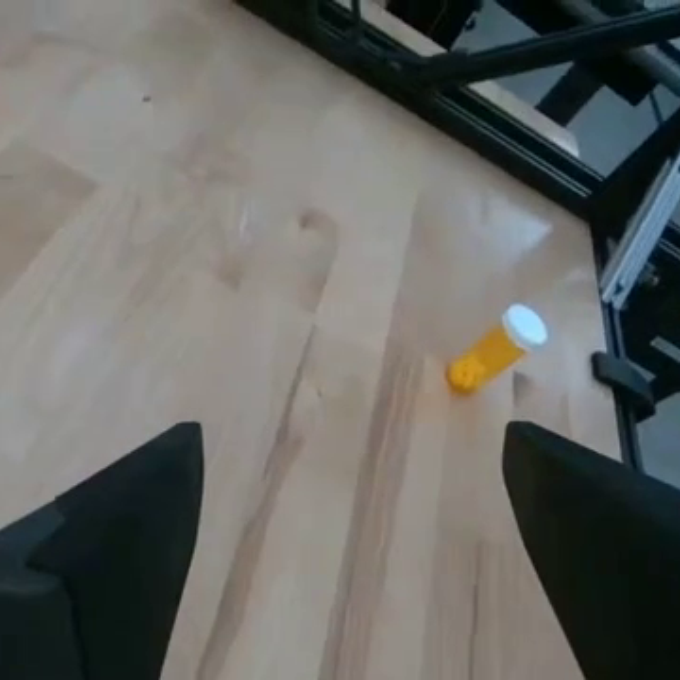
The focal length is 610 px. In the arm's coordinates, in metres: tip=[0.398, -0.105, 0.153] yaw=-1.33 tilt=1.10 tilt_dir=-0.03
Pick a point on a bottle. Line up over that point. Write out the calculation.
Bottle: at (516, 339)
Where the gripper would land: (128, 647)
Offset right in the image ≈ 0.166 m
Offset up in the image ≈ 0.156 m
Image right, in the arm's axes = (cos(yaw), sin(yaw)) = (cos(-1.33), sin(-1.33)) = (0.238, -0.971)
Image up, in the arm's axes = (-sin(yaw), cos(yaw)) = (0.971, 0.238)
Move = offset right · image right + offset up · image up = 0.166 · (0.238, -0.971) + 0.156 · (0.971, 0.238) = (0.191, -0.124) m
Target = tip + move = (0.398, -0.105) + (0.191, -0.124) = (0.589, -0.229) m
Length of the move = √(0.191² + (-0.124)²) = 0.228 m
Lined up to begin with (within 0.02 m)? 0.228 ≥ 0.02, so no
